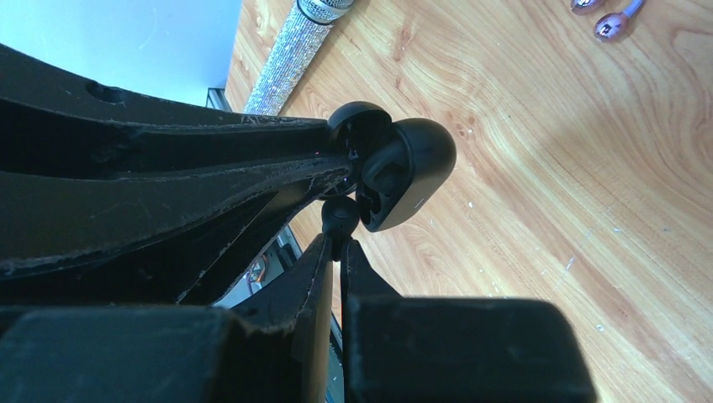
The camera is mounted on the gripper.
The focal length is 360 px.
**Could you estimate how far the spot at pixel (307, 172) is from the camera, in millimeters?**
approximately 126 mm

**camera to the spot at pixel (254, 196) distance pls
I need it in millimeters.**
approximately 110 mm

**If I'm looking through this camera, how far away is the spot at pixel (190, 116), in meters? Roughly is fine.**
approximately 0.11 m

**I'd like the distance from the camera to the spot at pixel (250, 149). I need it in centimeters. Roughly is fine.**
approximately 13 cm

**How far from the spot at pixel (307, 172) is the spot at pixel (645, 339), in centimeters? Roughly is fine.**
approximately 19 cm

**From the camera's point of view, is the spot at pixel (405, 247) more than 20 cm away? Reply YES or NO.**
YES

